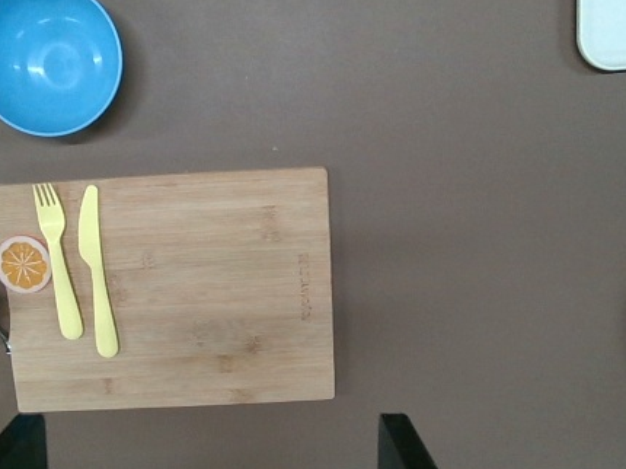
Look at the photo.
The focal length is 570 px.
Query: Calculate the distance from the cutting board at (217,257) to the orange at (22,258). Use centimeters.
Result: 19.3 cm
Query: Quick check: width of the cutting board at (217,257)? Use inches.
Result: 12.7 in
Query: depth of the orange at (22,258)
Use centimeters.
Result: 55.7 cm
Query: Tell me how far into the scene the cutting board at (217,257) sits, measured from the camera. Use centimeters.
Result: 55.7 cm
